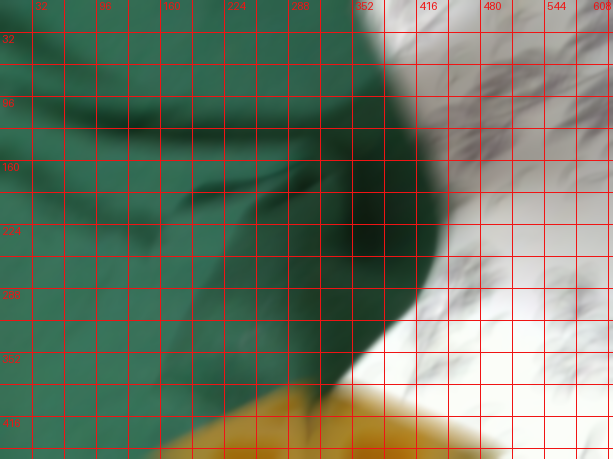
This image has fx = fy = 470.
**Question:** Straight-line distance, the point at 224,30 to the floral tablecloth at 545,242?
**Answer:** 142 mm.

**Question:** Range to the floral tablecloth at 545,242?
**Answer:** 132 mm.

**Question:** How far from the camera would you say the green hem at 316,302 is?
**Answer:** 106 mm.

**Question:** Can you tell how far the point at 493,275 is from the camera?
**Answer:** 141 mm.

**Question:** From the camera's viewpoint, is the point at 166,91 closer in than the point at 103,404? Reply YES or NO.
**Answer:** YES.

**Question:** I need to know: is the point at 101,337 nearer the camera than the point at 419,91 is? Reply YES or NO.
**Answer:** NO.

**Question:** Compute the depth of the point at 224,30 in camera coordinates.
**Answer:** 188 mm.

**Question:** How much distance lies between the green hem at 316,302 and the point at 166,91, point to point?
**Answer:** 146 mm.

